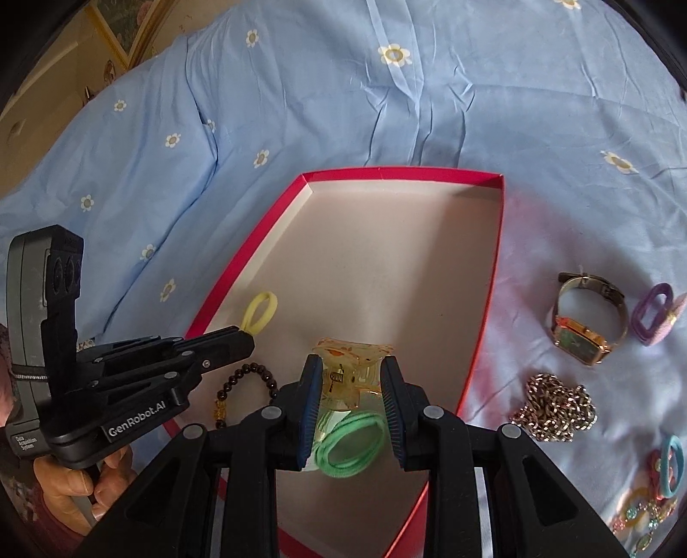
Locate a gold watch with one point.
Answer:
(586, 320)

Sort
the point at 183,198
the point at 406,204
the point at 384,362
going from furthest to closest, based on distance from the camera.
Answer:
1. the point at 183,198
2. the point at 406,204
3. the point at 384,362

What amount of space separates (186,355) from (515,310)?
0.645 feet

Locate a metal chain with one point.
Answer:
(554,412)

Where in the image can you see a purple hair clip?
(655, 313)

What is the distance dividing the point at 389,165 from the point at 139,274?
586mm

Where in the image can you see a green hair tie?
(350, 444)

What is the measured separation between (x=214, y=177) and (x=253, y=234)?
485 millimetres

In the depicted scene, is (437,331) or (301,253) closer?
(437,331)

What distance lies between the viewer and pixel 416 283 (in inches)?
7.00

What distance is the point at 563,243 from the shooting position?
0.14m

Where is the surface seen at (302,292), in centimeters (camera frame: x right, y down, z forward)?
(-3.8, -0.1, 21.1)

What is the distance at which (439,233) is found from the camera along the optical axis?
0.19 metres

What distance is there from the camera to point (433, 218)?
0.666ft

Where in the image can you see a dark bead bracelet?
(247, 386)

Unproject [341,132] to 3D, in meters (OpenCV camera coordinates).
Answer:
(-0.012, -0.254, 0.359)

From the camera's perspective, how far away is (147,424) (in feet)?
0.25

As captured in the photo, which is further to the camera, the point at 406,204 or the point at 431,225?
the point at 406,204

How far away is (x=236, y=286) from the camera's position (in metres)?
0.23

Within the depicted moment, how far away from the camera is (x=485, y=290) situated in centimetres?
15.2

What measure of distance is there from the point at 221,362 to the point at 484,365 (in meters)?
0.16

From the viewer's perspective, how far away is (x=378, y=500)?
0.353 feet

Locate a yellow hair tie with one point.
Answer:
[259, 318]
